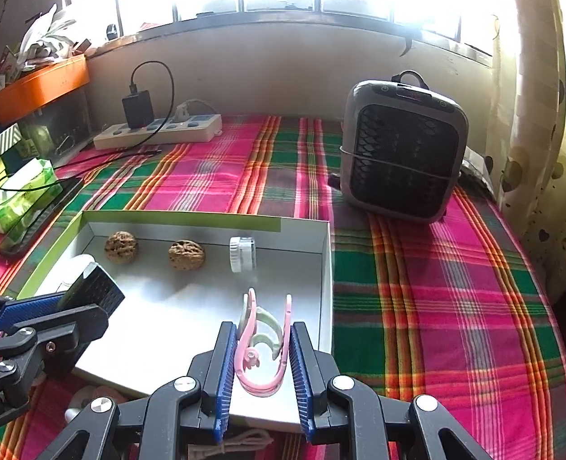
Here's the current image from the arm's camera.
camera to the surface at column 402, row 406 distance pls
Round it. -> Approximately 0.07 metres
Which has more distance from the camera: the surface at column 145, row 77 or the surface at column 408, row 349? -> The surface at column 145, row 77
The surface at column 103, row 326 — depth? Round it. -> Approximately 0.12 metres
